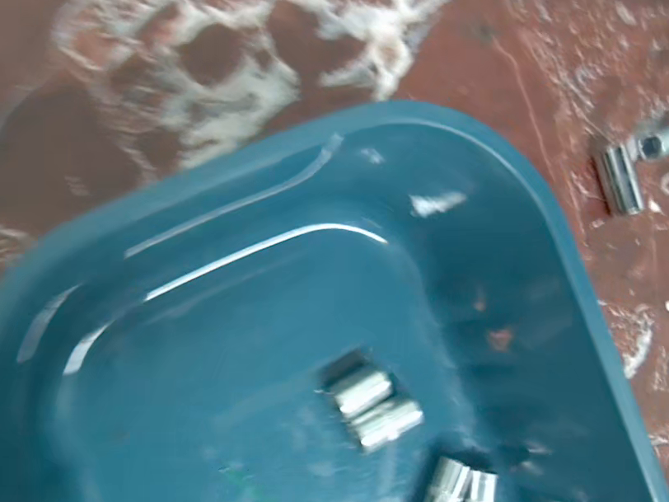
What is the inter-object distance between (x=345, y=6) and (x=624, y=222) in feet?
0.470

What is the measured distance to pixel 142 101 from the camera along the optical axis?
0.631ft

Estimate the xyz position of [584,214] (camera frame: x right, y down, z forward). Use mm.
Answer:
(100, -12, 250)

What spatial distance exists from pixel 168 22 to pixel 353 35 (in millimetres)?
69

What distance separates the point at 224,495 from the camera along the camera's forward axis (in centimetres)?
18.1

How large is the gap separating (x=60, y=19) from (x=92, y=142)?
0.040 meters

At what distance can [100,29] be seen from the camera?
191mm

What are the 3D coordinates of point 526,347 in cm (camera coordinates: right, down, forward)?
(5.9, 2.9, 18.2)

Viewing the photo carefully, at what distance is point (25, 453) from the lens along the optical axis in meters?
0.140

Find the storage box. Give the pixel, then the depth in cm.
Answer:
(13, 425), 13.5 cm

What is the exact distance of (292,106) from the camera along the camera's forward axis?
0.693 feet

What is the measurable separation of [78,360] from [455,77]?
0.571 ft

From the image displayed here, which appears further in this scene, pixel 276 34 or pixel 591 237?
pixel 591 237

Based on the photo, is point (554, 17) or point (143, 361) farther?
point (554, 17)

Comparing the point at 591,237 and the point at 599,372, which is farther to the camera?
the point at 591,237

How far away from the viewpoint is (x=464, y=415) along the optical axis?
21.3 centimetres

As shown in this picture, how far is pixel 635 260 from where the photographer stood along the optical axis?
0.256 m

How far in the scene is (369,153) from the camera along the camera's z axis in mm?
165
